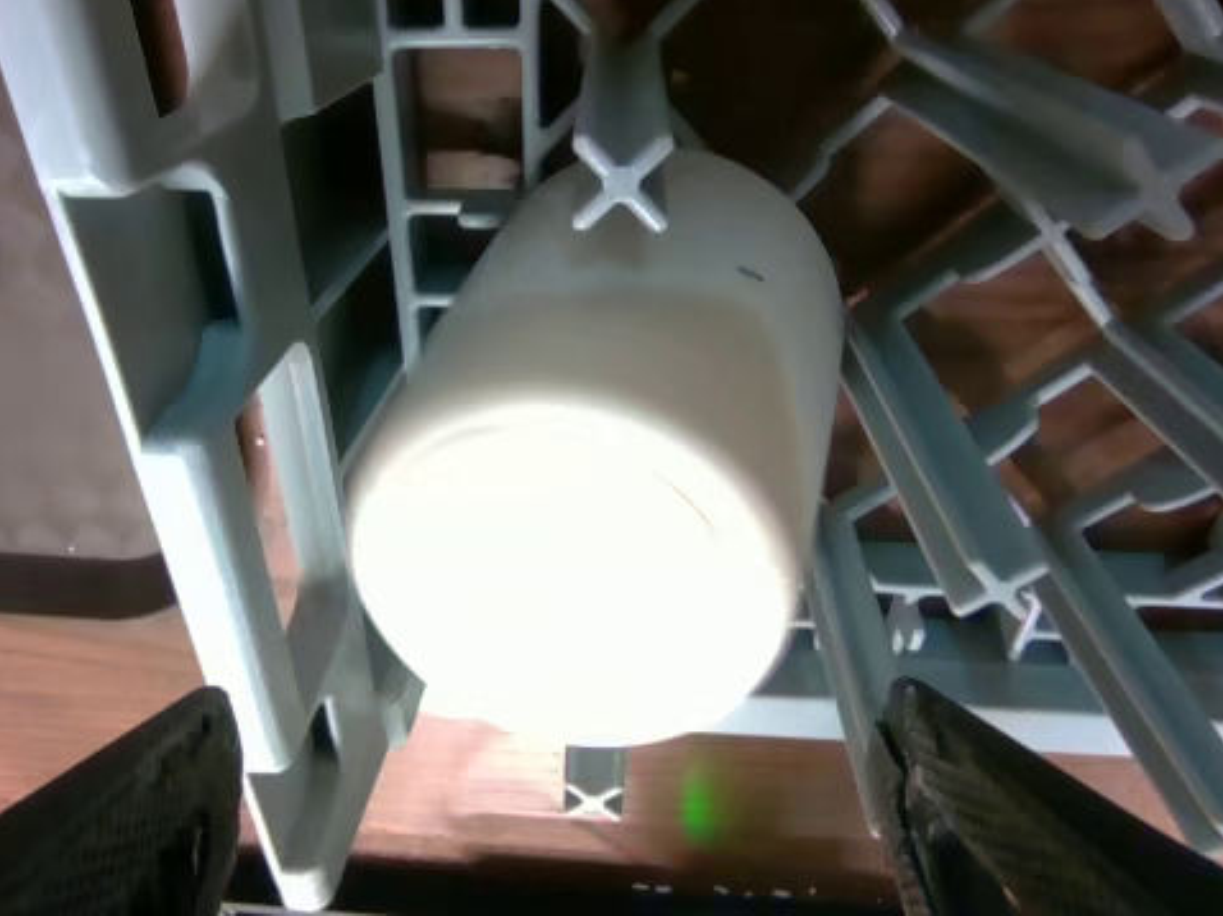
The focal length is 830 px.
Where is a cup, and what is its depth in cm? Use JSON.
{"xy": [589, 456], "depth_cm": 9.6}
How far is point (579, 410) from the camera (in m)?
0.094
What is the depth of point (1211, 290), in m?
0.161
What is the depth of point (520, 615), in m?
0.110
